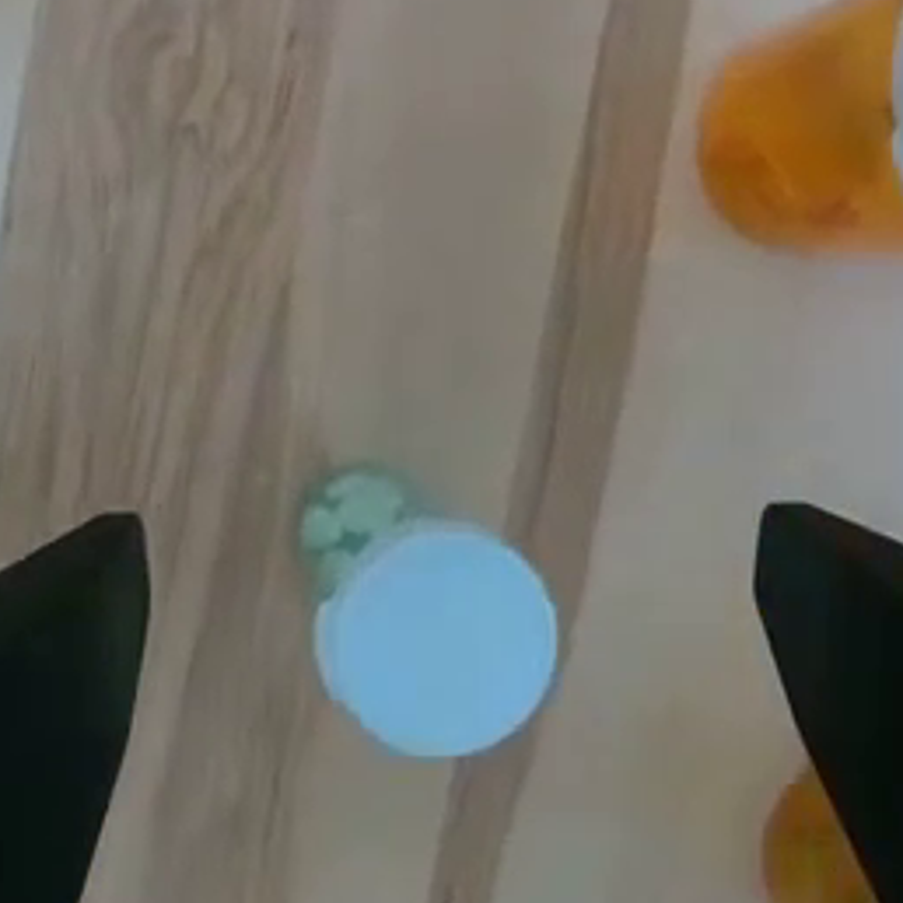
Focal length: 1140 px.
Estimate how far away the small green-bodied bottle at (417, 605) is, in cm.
12.3
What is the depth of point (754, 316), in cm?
19.3
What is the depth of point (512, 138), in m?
0.185
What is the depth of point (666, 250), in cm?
19.0
